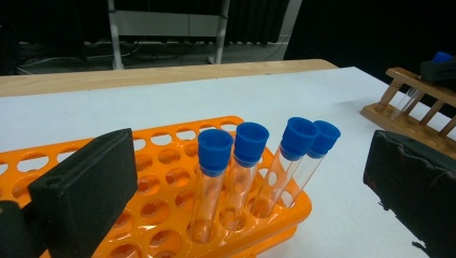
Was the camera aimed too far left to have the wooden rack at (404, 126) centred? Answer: Yes
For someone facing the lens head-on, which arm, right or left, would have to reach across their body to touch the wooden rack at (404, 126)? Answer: Right
